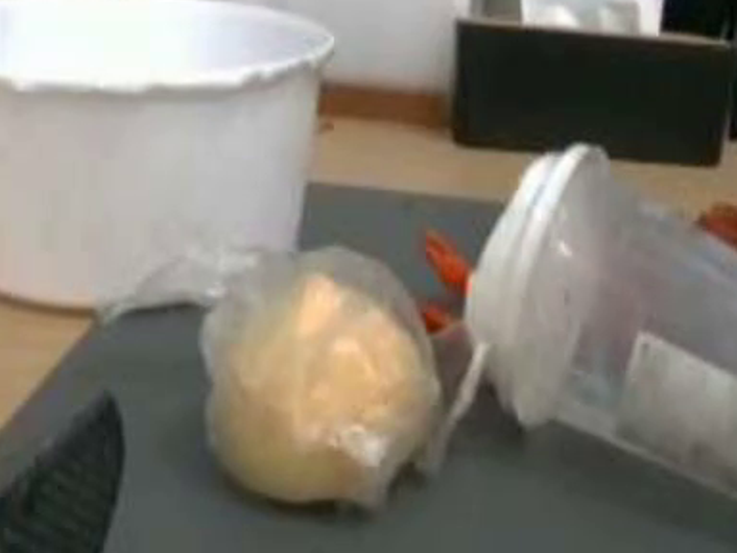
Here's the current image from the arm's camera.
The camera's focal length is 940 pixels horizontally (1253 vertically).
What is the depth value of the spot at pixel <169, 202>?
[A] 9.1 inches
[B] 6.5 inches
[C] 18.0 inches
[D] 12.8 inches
[C]
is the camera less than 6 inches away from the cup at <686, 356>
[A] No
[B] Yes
[A]
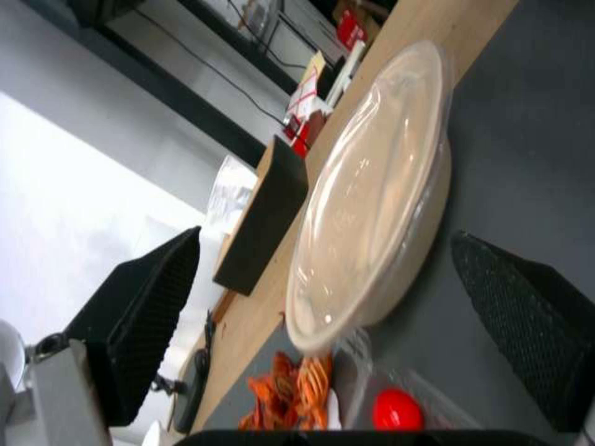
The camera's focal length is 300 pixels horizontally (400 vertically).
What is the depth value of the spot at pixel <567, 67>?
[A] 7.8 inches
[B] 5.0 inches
[A]
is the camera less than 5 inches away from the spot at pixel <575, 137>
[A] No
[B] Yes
[A]
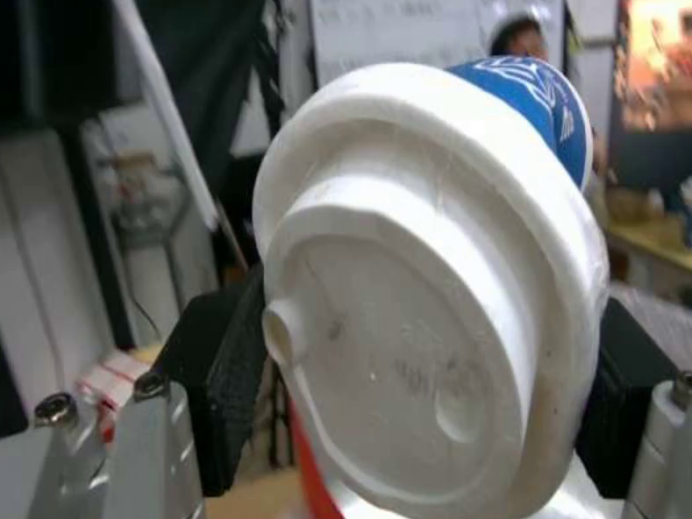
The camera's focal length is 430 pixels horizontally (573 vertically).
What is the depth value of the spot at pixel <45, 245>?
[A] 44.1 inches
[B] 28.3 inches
[B]
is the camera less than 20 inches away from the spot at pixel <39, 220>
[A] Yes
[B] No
[B]
